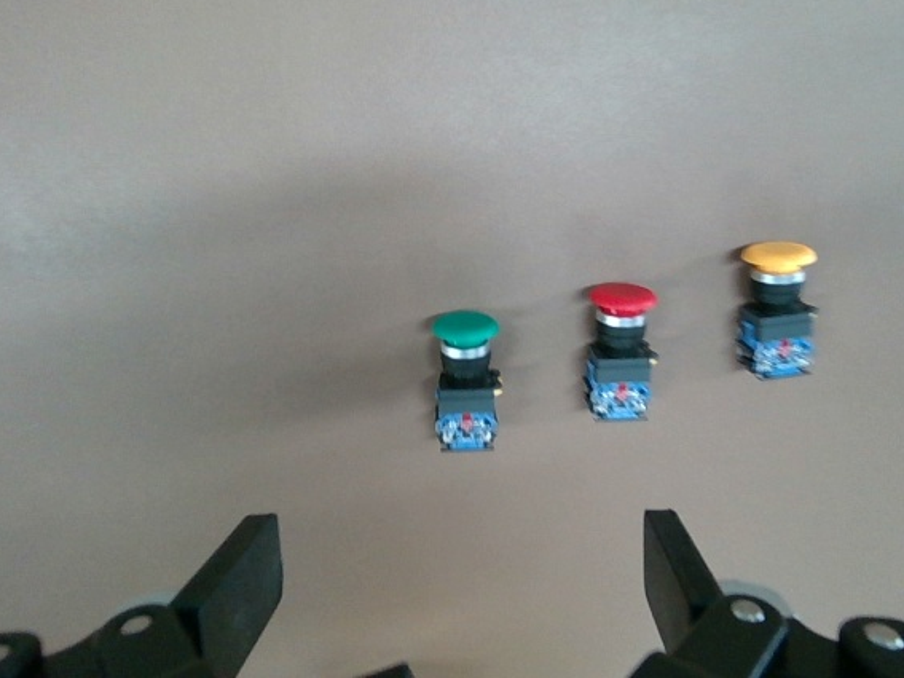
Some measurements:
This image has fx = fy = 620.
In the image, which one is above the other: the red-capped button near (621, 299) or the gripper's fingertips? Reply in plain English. The red-capped button near (621, 299) appears above the gripper's fingertips in the image.
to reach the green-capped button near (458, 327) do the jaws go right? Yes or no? no
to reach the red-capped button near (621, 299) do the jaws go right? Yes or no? yes
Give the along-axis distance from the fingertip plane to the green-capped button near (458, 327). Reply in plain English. The approach depth from the fingertips to the green-capped button near (458, 327) is about 18.8 centimetres.
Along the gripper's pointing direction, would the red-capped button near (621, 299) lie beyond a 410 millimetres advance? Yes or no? no
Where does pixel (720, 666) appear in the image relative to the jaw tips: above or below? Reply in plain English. Pixel (720, 666) appears below the jaw tips in the image.
